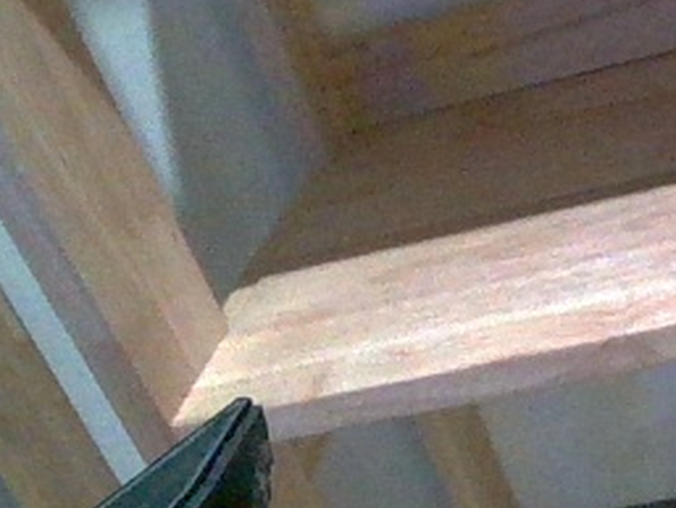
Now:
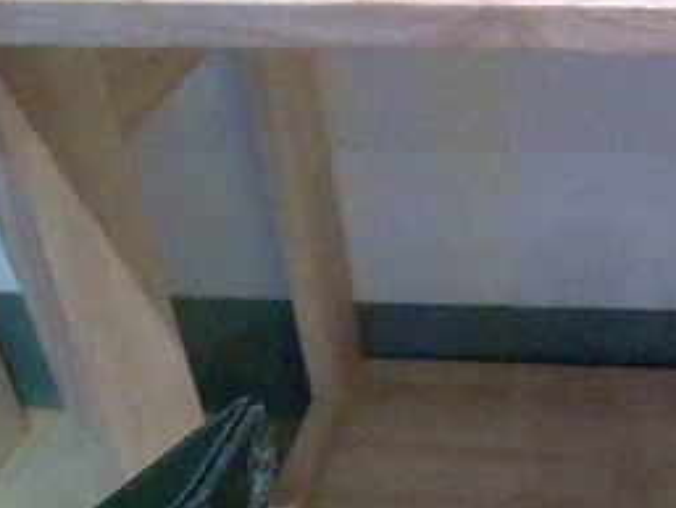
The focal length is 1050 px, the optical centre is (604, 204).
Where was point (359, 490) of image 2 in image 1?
out of view
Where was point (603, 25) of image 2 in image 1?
out of view
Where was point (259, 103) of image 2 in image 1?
hidden
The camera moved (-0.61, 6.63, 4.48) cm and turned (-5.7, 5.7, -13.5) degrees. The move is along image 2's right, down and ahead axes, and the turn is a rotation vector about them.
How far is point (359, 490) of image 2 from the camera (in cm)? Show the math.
Same point in image 1: out of view, so can't triangulate
Estimated depth ≈ 68.6 cm
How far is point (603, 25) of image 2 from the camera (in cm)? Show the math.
Same point in image 1: out of view, so can't triangulate
Estimated depth ≈ 32.1 cm
